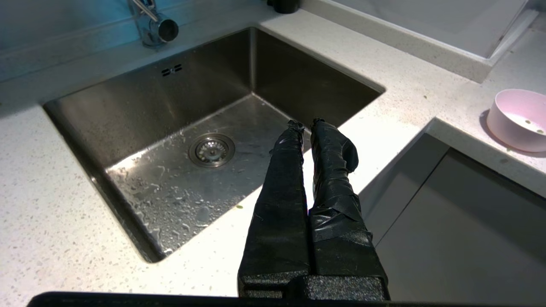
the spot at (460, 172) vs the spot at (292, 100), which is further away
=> The spot at (292, 100), I'd say.
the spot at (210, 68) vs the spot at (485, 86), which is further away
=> The spot at (210, 68), I'd say.
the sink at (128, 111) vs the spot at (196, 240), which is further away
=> The sink at (128, 111), I'd say.
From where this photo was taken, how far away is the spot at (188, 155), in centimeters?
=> Estimated at 67.5 cm.
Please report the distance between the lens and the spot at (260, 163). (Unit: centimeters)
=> It's about 67.1 cm away.
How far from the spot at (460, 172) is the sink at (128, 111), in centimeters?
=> Best guess: 68.0 cm.
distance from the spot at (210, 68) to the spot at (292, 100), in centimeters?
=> It comes to 22.6 cm.
